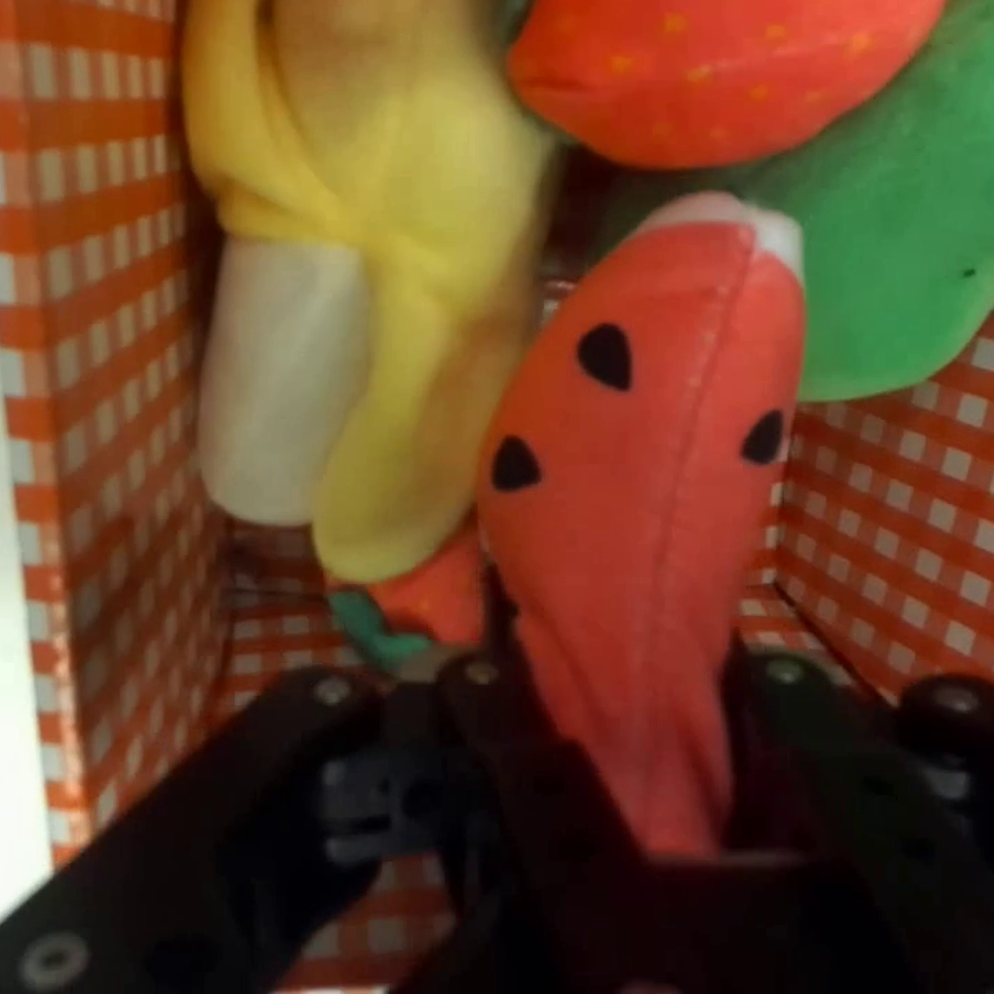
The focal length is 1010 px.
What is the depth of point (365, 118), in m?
0.140
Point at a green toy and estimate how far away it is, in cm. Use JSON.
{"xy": [969, 207], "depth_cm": 14.7}
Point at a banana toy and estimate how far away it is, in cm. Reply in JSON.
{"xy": [417, 278], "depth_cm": 14.6}
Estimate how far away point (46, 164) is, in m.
0.107
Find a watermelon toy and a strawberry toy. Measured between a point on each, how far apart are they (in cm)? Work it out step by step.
Watermelon toy: pixel (653, 442), depth: about 13.2 cm
Strawberry toy: pixel (719, 69), depth: about 12.2 cm
Gap across the image: about 4.5 cm
Depth gap = 13.2 - 12.2 = 1.0 cm
Distance = sqrt(gap across the image^2 + depth gap^2) = sqrt(4.5^2 + 1.0^2) = 4.6 cm
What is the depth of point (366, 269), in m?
0.146
